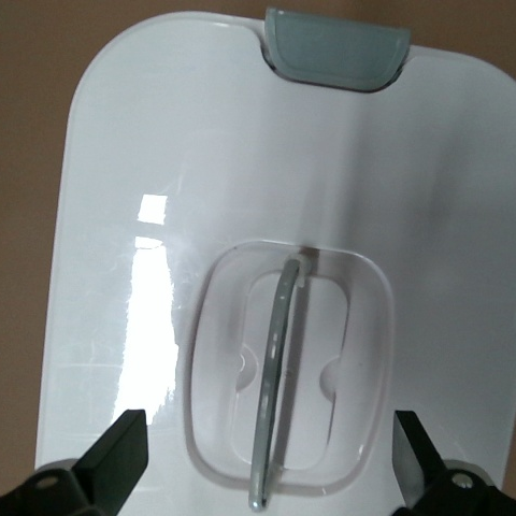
fingertip distance (the thin handle) (millimetres):
69
